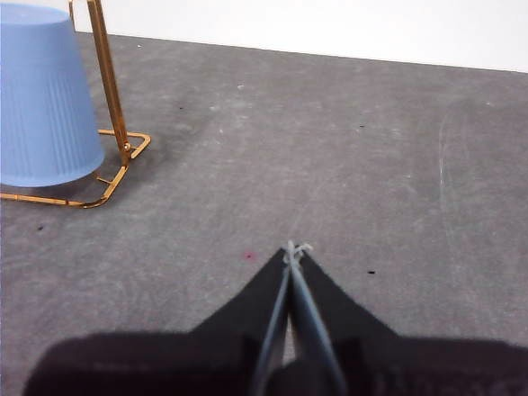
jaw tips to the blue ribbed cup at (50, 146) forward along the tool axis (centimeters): 15.1
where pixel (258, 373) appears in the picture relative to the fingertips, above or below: below
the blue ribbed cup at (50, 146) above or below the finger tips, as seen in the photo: above
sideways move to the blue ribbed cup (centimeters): 16.5 to the left
